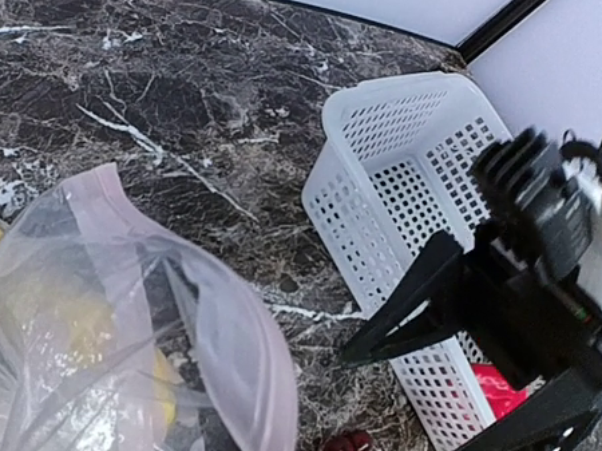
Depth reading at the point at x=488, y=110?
It's 46.0 cm away.
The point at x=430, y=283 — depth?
20.4 cm or so.
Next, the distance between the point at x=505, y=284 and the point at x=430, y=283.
Close to 3.9 cm.
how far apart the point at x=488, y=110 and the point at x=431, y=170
Around 9.6 cm, point to point.
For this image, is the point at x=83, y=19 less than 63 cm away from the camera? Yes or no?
Yes
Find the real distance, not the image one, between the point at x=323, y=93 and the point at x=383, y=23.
Approximately 28.3 cm.
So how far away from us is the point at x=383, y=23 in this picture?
The point at x=383, y=23 sits about 67.3 cm away.
